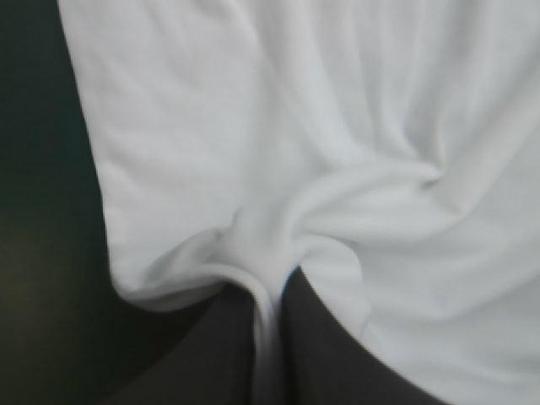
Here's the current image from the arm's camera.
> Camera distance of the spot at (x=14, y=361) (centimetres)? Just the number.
17.7
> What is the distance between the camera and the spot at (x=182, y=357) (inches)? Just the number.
2.8
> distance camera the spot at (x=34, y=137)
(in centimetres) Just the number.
18.1
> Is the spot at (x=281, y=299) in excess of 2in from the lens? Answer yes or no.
Yes.
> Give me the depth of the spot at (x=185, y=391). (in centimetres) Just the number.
6.1
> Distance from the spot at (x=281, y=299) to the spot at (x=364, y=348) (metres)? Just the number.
0.028
